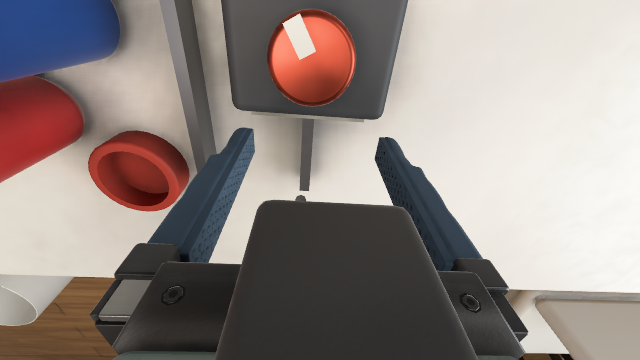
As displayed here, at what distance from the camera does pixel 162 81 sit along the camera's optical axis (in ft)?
0.746

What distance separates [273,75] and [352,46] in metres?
0.048

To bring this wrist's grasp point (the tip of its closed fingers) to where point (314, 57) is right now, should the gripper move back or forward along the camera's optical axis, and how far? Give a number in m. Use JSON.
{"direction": "back", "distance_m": 0.024}

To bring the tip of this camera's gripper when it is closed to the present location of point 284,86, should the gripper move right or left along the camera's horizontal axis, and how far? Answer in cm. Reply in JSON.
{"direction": "left", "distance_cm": 1.9}

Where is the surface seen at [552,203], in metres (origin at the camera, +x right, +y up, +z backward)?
(0.292, -0.030, -0.318)

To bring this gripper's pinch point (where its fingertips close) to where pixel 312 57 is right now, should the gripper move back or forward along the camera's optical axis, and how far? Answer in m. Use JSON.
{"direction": "back", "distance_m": 0.024}

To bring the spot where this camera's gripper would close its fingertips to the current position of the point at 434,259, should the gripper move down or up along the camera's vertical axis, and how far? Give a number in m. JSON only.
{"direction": "down", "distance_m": 0.052}

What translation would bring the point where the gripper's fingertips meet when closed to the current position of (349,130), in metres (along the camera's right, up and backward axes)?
(0.032, 0.027, -0.090)

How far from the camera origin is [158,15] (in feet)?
0.657

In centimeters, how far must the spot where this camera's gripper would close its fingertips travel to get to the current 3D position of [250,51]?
7.8

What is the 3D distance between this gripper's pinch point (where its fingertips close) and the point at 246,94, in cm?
6.8

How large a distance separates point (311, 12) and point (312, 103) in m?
0.047

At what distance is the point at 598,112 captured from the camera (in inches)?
9.94

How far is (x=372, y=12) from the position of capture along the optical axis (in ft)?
0.526

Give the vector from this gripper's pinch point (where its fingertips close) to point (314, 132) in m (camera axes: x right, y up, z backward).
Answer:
(-0.003, 0.025, -0.091)

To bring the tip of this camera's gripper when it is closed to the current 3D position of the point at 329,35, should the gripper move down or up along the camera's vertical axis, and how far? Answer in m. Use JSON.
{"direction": "up", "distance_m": 0.055}

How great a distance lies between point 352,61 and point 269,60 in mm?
47

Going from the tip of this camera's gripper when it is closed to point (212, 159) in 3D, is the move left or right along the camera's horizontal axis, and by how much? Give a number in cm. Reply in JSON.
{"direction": "left", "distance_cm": 5.0}

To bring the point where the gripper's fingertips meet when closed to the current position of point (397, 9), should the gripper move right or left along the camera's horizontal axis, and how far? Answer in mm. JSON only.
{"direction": "right", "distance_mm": 51}

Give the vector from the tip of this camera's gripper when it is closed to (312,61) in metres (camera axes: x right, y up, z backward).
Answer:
(-0.002, 0.044, 0.023)
